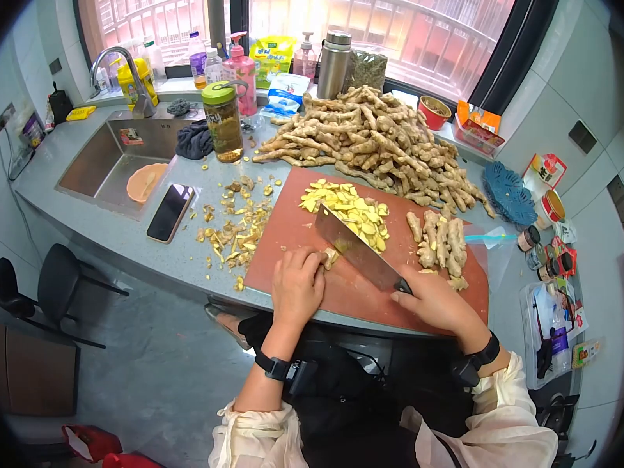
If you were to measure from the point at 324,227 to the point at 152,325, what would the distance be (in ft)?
4.085

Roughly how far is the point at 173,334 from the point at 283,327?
41.82 inches

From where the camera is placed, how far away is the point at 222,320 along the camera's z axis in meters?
0.864

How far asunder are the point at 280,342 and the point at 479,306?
17.13 inches

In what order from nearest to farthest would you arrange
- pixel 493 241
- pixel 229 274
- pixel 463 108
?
pixel 229 274, pixel 493 241, pixel 463 108

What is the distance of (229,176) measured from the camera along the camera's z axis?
21.41 inches

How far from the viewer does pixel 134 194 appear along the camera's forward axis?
2.276 ft

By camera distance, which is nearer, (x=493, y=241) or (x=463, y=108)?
(x=493, y=241)

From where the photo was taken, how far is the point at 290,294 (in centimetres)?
37.5

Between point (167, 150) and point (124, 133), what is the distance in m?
0.252

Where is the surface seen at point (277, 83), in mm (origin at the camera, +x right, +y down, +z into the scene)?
(-111, -477, 645)

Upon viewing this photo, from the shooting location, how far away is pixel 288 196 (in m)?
0.513

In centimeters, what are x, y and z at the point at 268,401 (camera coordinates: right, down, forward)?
(-7.0, 26.3, 30.4)

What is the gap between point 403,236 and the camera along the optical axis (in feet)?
1.615

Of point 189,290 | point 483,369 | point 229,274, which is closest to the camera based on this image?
point 483,369

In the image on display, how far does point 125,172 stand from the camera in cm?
80.9

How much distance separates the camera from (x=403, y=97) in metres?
0.669

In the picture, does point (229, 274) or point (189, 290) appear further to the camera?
point (189, 290)

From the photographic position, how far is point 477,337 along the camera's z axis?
0.265 m

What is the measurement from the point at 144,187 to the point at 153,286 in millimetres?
699

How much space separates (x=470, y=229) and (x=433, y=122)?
1.210 ft

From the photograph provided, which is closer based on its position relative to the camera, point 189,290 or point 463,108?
point 463,108

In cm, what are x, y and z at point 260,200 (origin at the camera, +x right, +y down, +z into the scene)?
(-11.3, -7.2, 51.3)
